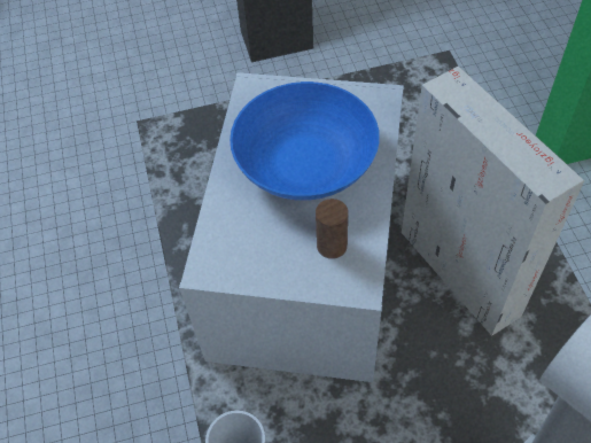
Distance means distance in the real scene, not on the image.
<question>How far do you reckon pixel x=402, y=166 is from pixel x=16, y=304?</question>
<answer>It's about 140.3 cm.</answer>
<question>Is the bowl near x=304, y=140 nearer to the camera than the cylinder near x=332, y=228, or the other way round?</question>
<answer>The cylinder sits closer.</answer>
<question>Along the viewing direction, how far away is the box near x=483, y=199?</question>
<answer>84.6 cm.</answer>
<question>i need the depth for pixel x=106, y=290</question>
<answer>Pixel x=106, y=290 sits about 213.9 cm away.</answer>
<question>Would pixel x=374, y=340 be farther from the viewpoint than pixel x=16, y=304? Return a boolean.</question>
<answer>false</answer>
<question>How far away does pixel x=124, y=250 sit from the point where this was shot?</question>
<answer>The camera is 221.5 cm from pixel x=124, y=250.</answer>
